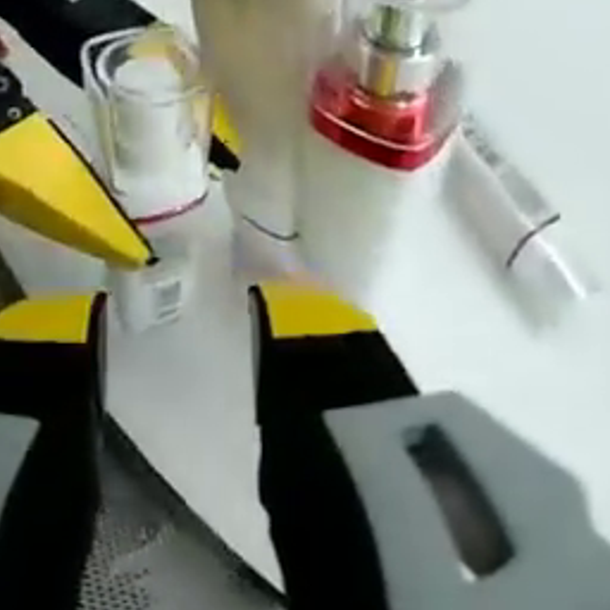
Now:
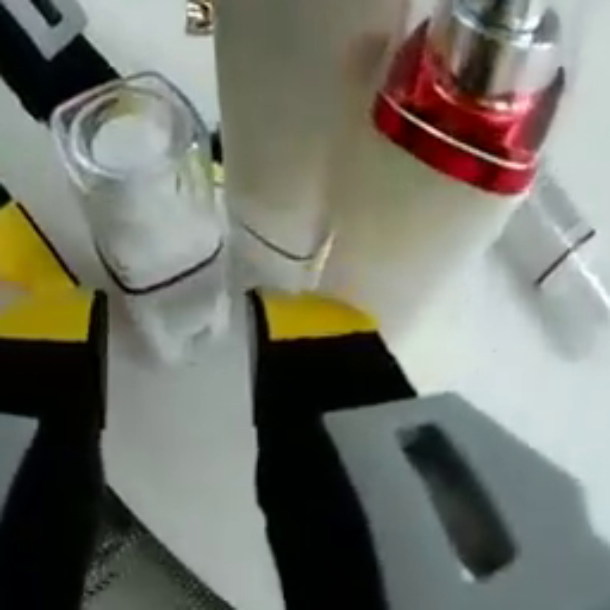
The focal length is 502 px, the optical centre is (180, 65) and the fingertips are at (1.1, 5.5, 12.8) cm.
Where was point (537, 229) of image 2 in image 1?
[502, 214]
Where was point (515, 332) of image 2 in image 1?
[488, 311]
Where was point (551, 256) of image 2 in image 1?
[515, 238]
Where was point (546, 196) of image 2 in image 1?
[508, 182]
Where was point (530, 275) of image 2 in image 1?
[501, 257]
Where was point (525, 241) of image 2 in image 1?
[493, 225]
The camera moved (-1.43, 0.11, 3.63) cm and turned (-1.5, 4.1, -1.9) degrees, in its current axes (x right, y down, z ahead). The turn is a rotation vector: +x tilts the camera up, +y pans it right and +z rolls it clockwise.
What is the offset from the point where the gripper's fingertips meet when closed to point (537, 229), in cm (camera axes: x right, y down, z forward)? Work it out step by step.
Match in image 1: (502, 214)
Lens distortion: too large to triangulate
Depth ≈ 15.8 cm
Right of the camera ≈ 14.5 cm
Down from the camera ≈ 6.7 cm
Offset = (right, down, depth) − fingertips = (14.5, 6.7, 15.8) − (1.1, 5.5, 12.8) = (13.4, 1.2, 3.0) cm
If I closed now, would that point be between the fingertips? no
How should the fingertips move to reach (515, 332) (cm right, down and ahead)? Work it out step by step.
Match in image 1: (488, 311)
Lens distortion: too large to triangulate
Depth ≈ 14.7 cm
Right of the camera ≈ 13.5 cm
Down from the camera ≈ 10.7 cm
Offset = (right, down, depth) − fingertips = (13.5, 10.7, 14.7) − (1.1, 5.5, 12.8) = (12.4, 5.2, 1.9) cm
If I closed now, would that point be between the fingertips? no
